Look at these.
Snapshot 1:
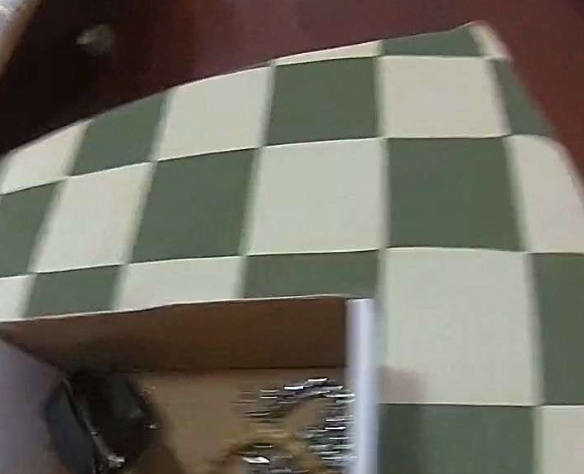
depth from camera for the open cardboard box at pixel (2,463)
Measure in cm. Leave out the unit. 19.2
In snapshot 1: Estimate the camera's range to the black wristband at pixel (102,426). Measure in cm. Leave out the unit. 21.7
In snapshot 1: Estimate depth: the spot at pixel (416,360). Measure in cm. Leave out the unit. 22.1
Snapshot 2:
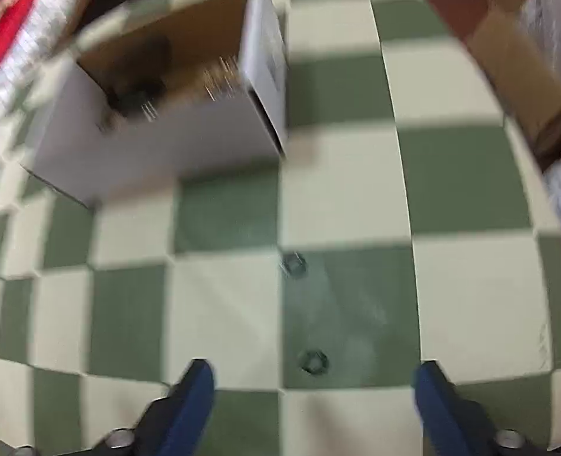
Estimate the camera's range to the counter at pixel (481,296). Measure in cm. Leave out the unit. 16.4
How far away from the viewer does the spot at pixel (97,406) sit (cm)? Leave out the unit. 20.2
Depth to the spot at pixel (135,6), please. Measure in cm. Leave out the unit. 38.7
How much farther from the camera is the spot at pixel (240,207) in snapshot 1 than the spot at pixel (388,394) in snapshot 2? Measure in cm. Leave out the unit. 12.9
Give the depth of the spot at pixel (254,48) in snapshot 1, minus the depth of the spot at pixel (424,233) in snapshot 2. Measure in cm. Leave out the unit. 89.5
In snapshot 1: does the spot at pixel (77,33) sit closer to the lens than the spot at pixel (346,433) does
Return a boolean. False
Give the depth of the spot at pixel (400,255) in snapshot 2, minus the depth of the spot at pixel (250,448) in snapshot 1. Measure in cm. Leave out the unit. -3.0
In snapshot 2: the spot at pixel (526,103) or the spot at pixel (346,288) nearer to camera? spot at pixel (346,288)
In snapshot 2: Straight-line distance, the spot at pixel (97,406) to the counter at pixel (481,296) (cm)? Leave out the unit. 24.8
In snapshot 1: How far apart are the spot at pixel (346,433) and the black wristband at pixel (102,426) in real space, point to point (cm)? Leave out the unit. 11.4
